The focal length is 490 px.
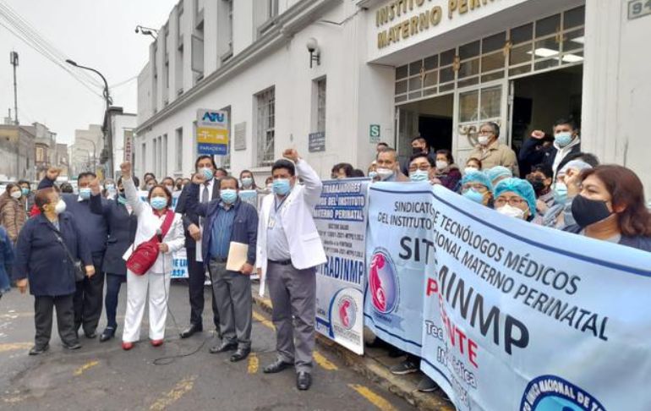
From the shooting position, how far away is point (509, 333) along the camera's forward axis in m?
2.34

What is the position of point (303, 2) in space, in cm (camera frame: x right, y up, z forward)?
(-52, 472, 1136)

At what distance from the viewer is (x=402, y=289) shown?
3.99 m

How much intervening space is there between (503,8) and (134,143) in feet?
111

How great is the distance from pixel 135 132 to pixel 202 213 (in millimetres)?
32205

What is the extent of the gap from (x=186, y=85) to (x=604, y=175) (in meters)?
21.7

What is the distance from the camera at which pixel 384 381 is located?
13.5ft

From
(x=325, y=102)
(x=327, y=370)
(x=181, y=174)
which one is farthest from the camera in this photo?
(x=181, y=174)

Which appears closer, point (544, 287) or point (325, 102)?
point (544, 287)

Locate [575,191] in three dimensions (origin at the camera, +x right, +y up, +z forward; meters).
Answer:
(1.74, 0.10, 3.42)

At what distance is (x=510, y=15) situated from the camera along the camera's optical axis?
7.03 metres

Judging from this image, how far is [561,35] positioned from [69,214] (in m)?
6.62

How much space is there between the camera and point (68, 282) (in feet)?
16.8

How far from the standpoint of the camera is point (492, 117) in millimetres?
7926

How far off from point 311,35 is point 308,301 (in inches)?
342

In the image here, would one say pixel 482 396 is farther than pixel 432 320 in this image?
No

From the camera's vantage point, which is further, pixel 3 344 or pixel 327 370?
pixel 3 344

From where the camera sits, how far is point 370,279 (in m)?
4.38

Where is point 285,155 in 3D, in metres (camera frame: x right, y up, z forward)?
(-0.33, 0.41, 4.02)

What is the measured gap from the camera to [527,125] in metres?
8.52

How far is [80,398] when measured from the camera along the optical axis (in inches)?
155

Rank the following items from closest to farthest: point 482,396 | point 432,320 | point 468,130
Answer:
point 482,396 < point 432,320 < point 468,130

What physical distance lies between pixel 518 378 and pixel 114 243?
471cm
